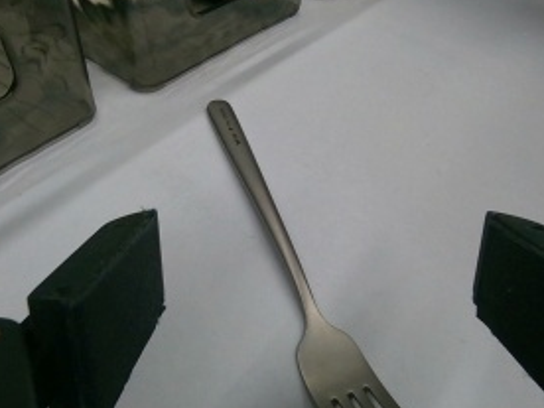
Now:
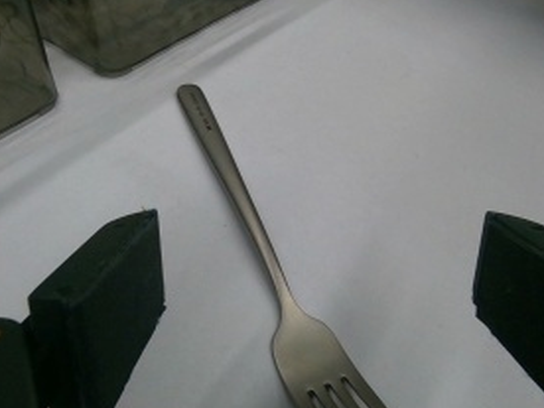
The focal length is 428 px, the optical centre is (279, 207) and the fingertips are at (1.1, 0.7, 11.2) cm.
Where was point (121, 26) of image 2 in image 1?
[156, 44]
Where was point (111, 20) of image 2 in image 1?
[147, 39]
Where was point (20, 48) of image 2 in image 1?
[64, 65]
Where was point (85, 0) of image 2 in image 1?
[124, 20]
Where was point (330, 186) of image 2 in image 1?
[354, 200]
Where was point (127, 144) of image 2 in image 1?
[159, 157]
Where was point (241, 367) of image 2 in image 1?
[261, 373]
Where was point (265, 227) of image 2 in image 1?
[292, 239]
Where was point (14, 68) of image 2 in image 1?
[58, 83]
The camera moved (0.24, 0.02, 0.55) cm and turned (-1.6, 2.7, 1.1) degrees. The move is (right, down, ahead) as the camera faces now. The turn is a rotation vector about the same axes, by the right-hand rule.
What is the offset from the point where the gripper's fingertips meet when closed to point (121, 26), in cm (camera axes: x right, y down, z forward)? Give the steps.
Same point in image 1: (156, 44)
Lens distortion: small
With the camera's turn undone = (156, 44) rotated by (1.6, -2.7, -1.1) degrees = (129, 30)
Disparity in x = 129 − 121 = 8 px, too small to triangulate
Estimated depth ≈ 20.0 cm
Right of the camera = (x − centre x) × depth / focal length = (121 − 279) × 20.0 / 428 = -7.4 cm
Down from the camera = (y − centre y) × depth / focal length = (26 − 207) × 20.0 / 428 = -8.5 cm
From the fingertips = (right, down, depth) − fingertips = (-7.4, -8.5, 20.0) − (1.1, 0.7, 11.2) = (-8.5, -9.2, 8.8) cm
Between the fingers? no
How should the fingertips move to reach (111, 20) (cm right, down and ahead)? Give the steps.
Same point in image 1: (147, 39)
Lens distortion: small
With the camera's turn undone = (147, 39) rotated by (1.6, -2.7, -1.1) degrees = (119, 25)
Disparity in x = 119 − 111 = 8 px, too small to triangulate
Estimated depth ≈ 19.5 cm
Right of the camera = (x − centre x) × depth / focal length = (111 − 279) × 19.5 / 428 = -7.7 cm
Down from the camera = (y − centre y) × depth / focal length = (20 − 207) × 19.5 / 428 = -8.5 cm
From the fingertips = (right, down, depth) − fingertips = (-7.7, -8.5, 19.5) − (1.1, 0.7, 11.2) = (-8.8, -9.2, 8.3) cm
Between the fingers? no
